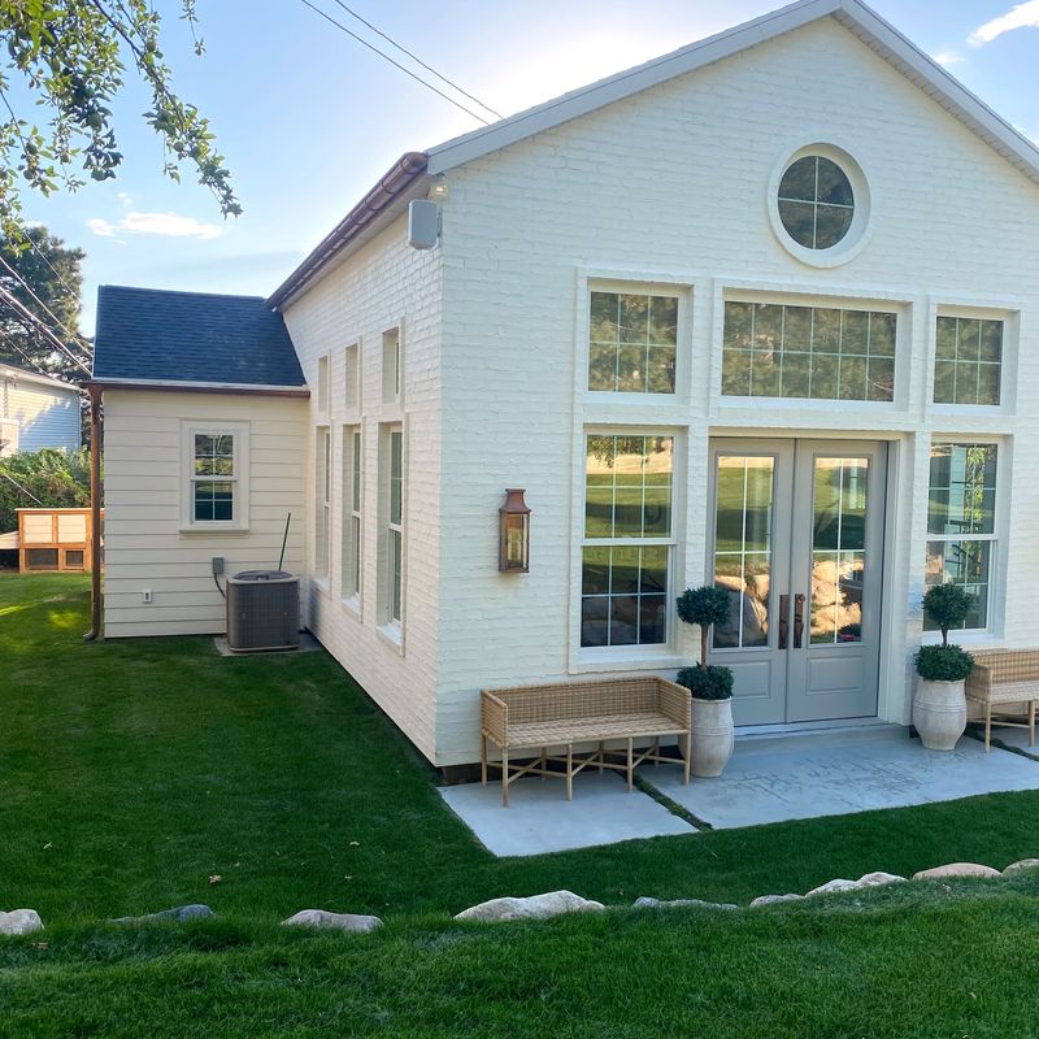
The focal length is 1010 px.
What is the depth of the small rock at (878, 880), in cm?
527.7
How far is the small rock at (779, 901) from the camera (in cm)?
505.9
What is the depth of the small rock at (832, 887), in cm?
519.1
